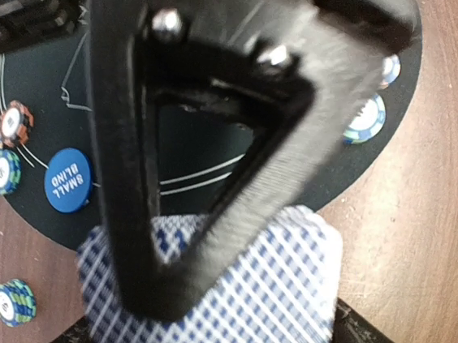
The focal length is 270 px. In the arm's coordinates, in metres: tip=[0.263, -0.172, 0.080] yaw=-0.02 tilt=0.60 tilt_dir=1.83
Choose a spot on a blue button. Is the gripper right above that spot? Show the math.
Blue button: at (69, 172)
Where the gripper would land: (222, 315)
Offset right in the picture ~ -0.128 m
Offset up in the picture ~ 0.066 m
Picture right, in the arm's axes = (cos(yaw), sin(yaw)) = (cos(-0.02), sin(-0.02)) = (1.000, -0.020)
Picture up, in the arm's axes = (-sin(yaw), cos(yaw)) = (0.020, 1.000)
Move = offset right * picture right + offset up * picture up = -0.128 * (1.000, -0.020) + 0.066 * (0.020, 1.000) = (-0.127, 0.069) m
New position = tip + move = (0.263, -0.172) + (-0.127, 0.069) = (0.136, -0.103) m
Distance to move = sqrt((-0.127)**2 + 0.069**2) = 0.145 m
Lined up (within 0.02 m)? 0.145 >= 0.02, so no
